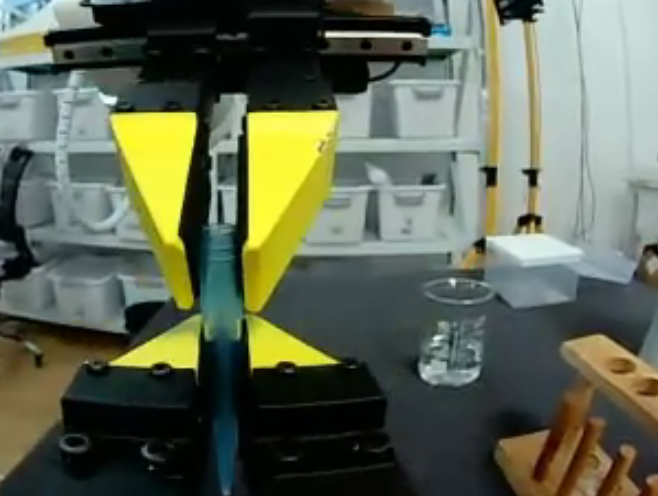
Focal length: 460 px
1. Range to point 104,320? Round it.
Around 192 cm.
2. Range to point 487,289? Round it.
Around 40 cm.
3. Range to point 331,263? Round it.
Around 217 cm.
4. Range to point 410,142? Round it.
Around 182 cm.
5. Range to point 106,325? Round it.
Around 193 cm.
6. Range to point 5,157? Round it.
Around 157 cm.
